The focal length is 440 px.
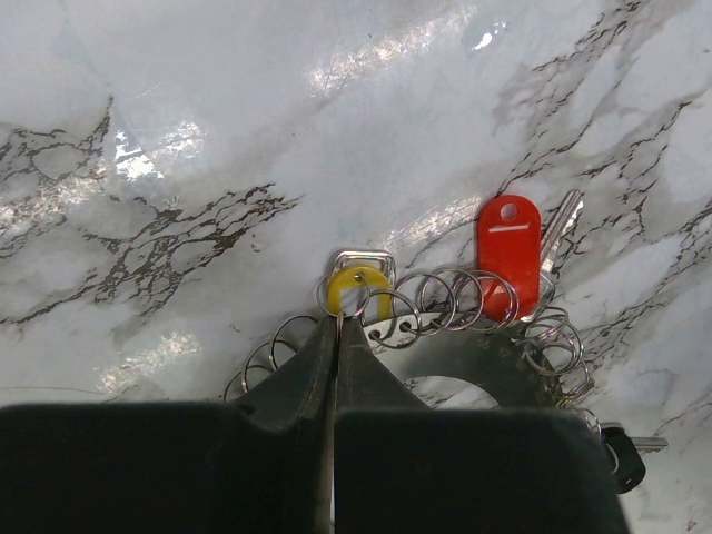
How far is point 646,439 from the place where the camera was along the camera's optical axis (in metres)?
0.220

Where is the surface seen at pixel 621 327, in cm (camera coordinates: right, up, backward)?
(11.6, -2.4, -19.1)

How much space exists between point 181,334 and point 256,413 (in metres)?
0.086

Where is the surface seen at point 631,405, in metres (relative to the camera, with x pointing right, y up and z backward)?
(0.132, -0.065, -0.209)

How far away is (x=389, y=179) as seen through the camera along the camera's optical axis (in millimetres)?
145

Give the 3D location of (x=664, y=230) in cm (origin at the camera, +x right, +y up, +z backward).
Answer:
(12.7, 1.7, -17.9)

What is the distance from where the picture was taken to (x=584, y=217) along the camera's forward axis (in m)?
0.168

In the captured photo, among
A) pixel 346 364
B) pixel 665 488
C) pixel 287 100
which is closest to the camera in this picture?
pixel 346 364

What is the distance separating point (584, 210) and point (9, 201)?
191 mm

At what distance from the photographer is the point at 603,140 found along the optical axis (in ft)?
0.520

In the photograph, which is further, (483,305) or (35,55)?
(483,305)

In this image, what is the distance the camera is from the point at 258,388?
3.39 inches

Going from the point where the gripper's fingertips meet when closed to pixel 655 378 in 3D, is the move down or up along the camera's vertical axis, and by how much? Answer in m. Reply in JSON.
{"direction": "down", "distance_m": 0.033}

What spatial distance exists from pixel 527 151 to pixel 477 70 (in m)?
0.034

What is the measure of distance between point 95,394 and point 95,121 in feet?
0.290

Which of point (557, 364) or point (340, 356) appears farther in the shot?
point (557, 364)

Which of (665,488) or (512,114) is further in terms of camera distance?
(665,488)

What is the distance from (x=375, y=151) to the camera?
141 mm

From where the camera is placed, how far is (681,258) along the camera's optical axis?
18.6cm

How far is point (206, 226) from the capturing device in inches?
5.36

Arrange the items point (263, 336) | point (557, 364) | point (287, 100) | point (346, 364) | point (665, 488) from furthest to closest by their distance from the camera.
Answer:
1. point (665, 488)
2. point (557, 364)
3. point (263, 336)
4. point (287, 100)
5. point (346, 364)

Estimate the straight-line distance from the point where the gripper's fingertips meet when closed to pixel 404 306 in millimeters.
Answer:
27

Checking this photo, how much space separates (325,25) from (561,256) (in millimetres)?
120

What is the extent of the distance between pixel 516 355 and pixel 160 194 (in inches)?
5.66

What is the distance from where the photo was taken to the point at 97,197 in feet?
0.415

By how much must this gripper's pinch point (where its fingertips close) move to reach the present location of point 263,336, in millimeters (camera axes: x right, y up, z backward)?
(-27, -4, -4)

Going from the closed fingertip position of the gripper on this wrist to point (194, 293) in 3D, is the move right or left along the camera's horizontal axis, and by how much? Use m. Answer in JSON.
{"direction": "left", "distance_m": 0.048}
